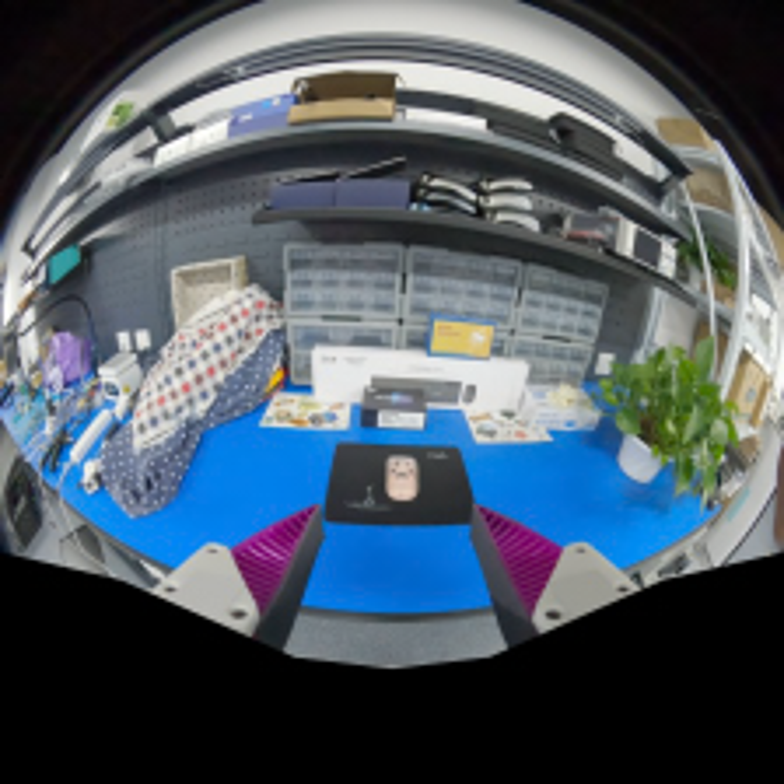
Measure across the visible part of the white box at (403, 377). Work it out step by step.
True size ≈ 53.6 cm
Edges: (311, 372), (521, 385)
Apparent size = √((521 − 311)² + (385 − 372)²) = 210 px
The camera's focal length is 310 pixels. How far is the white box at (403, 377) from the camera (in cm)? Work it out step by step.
Depth = focal length × true size ÷ apparent size = 310 × 53.6 ÷ 210 = 79.1 cm
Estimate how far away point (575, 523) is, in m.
0.456
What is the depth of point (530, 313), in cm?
72.2
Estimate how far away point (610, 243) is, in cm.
49.5
